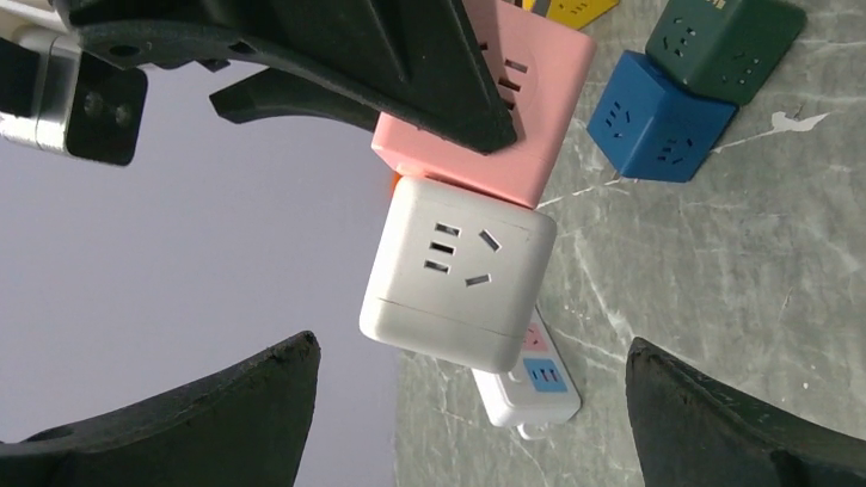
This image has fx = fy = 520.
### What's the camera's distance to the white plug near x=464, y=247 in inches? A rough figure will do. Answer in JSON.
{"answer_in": 7}

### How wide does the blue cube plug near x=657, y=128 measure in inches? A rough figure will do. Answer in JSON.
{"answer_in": 3}

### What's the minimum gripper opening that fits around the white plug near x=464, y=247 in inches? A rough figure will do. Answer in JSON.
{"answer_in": 2}

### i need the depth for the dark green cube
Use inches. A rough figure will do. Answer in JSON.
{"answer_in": 11}

